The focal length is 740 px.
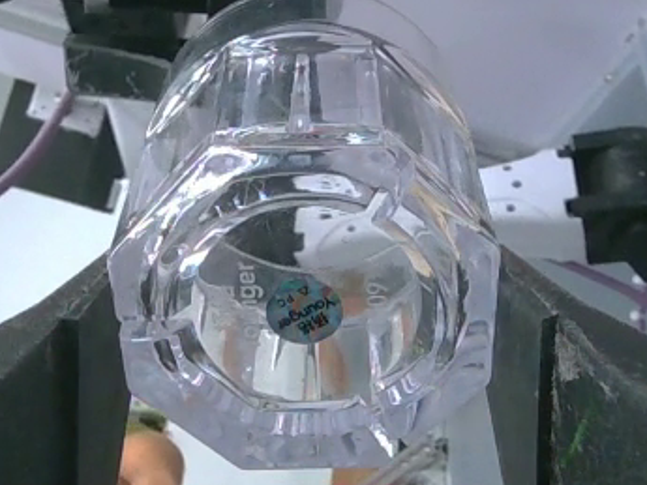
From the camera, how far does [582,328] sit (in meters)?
0.10

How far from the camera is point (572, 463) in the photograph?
0.09 m

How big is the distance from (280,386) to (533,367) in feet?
0.15

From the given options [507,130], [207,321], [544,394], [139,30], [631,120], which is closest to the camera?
[544,394]

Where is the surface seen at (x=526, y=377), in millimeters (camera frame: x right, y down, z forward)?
(30, 20, 111)

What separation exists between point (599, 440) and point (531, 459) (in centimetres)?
2.8

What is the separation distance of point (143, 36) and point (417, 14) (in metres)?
0.52

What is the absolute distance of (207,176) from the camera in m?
0.11

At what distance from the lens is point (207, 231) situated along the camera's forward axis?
115mm

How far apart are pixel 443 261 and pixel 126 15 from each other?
0.19 metres

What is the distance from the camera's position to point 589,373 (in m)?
0.09

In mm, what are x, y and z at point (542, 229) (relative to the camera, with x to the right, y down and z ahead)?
(143, -9, 482)

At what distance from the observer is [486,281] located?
0.12 meters

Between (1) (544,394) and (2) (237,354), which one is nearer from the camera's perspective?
(1) (544,394)

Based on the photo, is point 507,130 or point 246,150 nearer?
point 246,150

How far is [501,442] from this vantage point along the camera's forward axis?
12.7 centimetres

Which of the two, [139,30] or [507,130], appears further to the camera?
[507,130]

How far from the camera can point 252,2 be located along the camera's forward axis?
0.17 m

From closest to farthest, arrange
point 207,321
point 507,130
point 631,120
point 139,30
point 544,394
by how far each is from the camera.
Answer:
point 544,394, point 207,321, point 139,30, point 631,120, point 507,130

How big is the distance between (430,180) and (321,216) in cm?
1.8

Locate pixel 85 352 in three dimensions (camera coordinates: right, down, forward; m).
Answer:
(-0.034, 0.016, 0.107)

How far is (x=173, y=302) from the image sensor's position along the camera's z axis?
0.12 metres

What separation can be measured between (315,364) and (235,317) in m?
0.02
